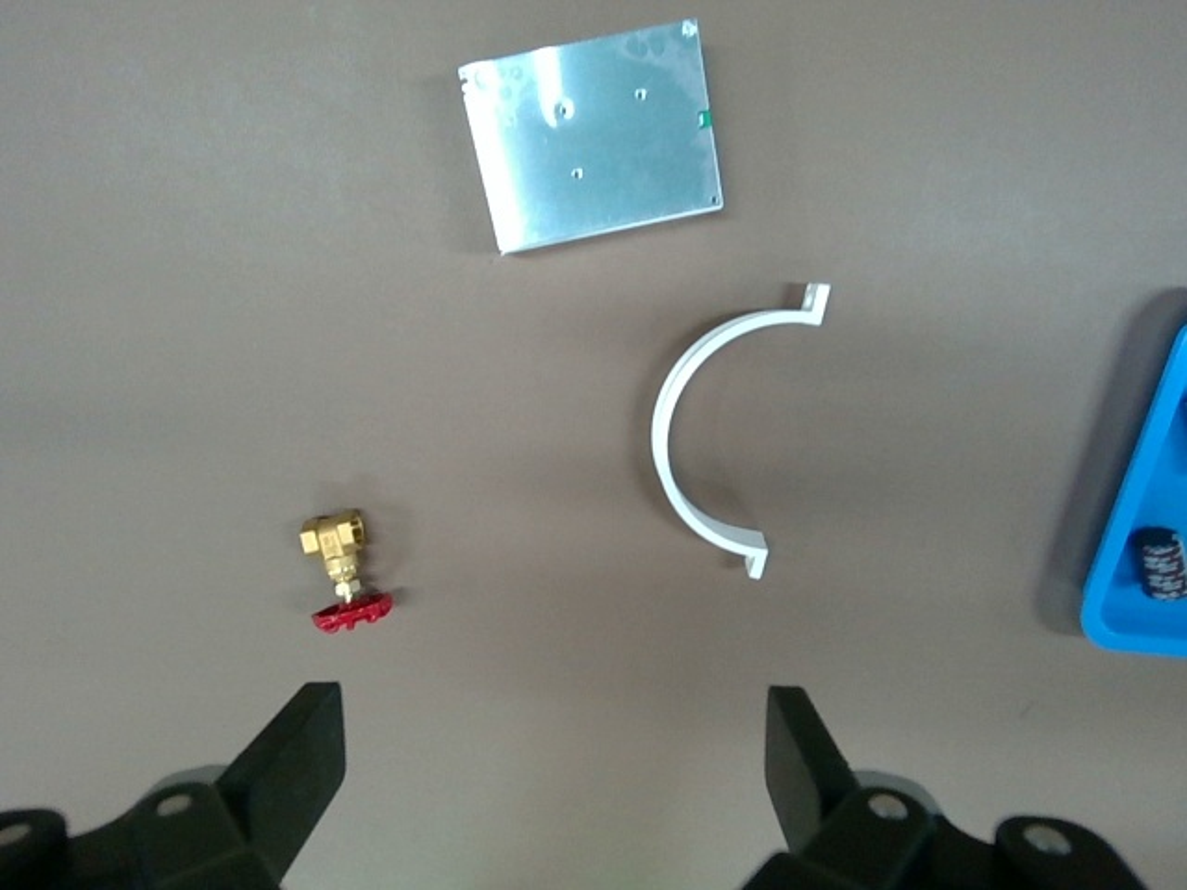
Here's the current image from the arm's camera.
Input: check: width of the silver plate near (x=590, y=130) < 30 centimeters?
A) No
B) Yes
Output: B) Yes
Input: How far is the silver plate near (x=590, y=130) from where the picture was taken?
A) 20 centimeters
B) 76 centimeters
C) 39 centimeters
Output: C) 39 centimeters
